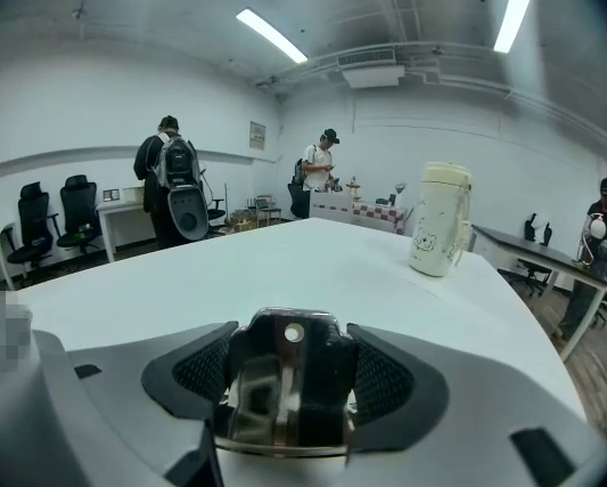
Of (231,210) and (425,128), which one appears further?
(231,210)

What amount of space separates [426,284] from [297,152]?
3852 millimetres

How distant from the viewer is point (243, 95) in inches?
98.28

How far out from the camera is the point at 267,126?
317.3 cm

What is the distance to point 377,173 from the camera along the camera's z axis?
282.6 centimetres

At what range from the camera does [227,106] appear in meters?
2.359

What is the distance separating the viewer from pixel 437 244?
22.5cm

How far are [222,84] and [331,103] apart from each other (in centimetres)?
208.2

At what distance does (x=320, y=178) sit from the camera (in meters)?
2.229

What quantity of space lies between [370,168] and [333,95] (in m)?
1.676

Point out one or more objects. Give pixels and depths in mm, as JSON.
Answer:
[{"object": "cream jug", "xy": [436, 219], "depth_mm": 221}]

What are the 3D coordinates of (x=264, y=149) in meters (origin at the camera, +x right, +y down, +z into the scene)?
(-0.825, -2.019, 3.346)

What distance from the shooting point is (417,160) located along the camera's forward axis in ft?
7.897

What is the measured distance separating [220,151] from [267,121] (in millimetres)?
1343

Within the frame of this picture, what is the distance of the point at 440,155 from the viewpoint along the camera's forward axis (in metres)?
2.187

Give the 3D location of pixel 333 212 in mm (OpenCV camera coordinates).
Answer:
(227, -233, 1285)

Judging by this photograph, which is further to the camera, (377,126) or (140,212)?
(377,126)

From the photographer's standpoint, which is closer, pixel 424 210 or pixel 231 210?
pixel 424 210
